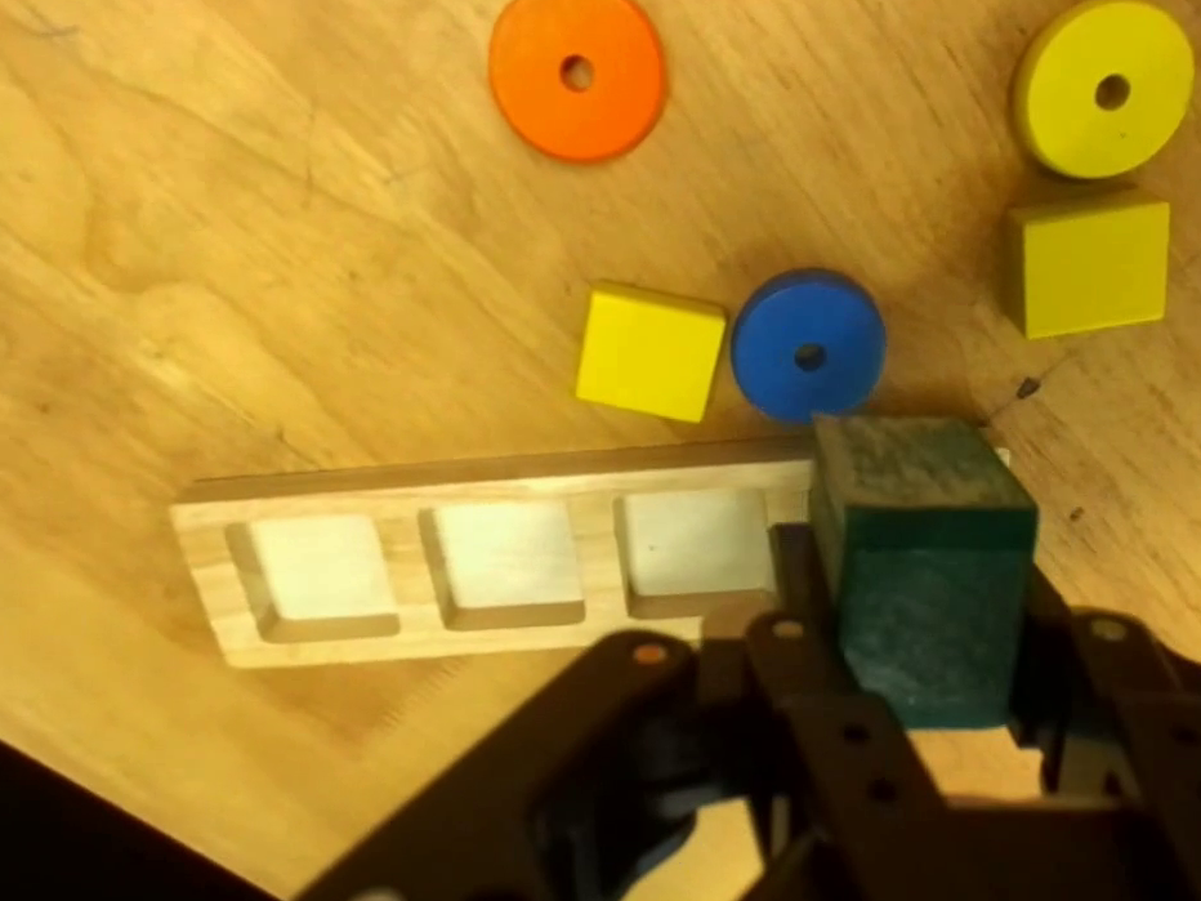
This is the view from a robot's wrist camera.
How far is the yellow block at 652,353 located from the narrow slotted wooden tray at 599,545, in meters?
0.056 m or so.
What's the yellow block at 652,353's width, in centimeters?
Close to 3.2 cm.
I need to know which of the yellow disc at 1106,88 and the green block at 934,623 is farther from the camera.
The yellow disc is further.
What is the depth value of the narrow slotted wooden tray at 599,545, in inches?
9.9 in.
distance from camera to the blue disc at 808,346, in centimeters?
That's 23.4 cm.
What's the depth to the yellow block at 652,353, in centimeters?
22.8 cm.
